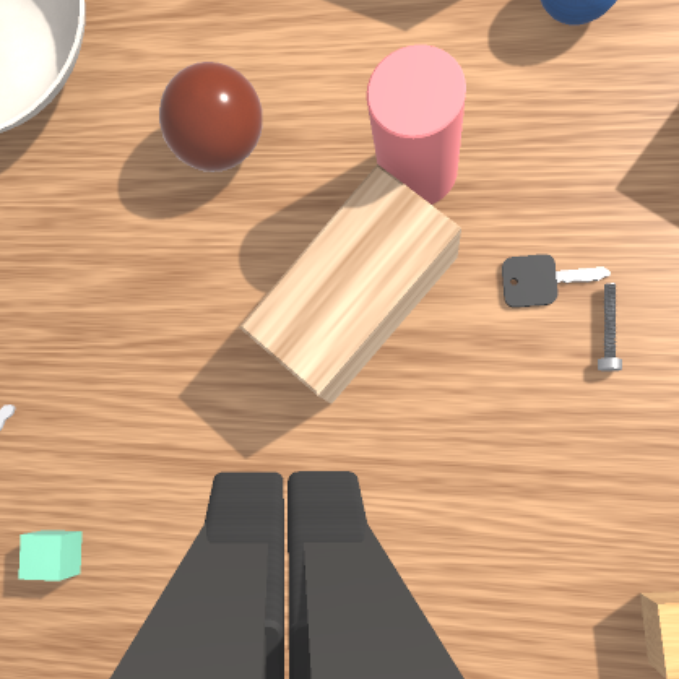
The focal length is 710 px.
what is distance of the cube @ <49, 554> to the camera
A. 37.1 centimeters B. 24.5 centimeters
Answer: A
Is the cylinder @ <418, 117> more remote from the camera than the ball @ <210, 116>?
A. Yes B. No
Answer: B
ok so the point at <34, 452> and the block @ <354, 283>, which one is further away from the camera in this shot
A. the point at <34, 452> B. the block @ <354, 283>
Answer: A
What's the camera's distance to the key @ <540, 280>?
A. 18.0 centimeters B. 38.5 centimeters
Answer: B
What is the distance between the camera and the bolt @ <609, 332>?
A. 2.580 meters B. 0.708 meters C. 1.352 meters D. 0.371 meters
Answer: D
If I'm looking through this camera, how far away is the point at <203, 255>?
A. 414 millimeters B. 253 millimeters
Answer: A
